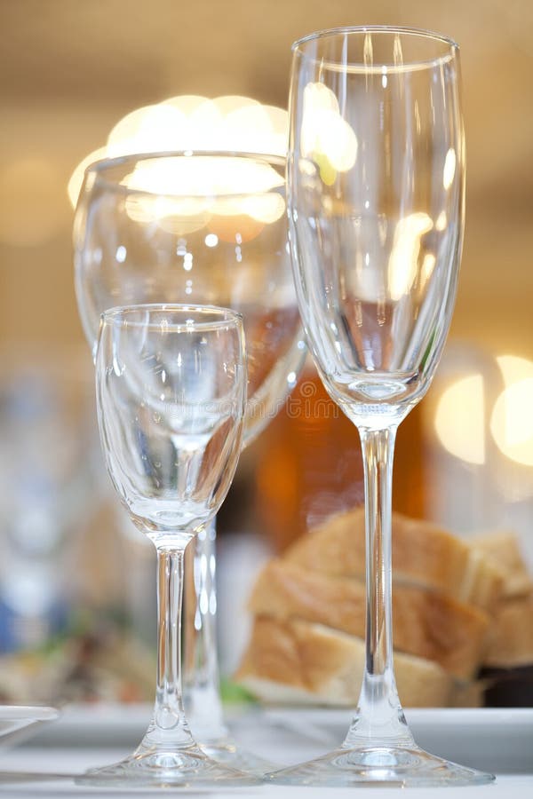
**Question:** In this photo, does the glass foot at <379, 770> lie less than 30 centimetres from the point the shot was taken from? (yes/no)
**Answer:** No.

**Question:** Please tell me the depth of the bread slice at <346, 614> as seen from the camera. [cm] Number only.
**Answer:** 62.6

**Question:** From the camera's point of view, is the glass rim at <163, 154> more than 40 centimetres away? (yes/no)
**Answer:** Yes.

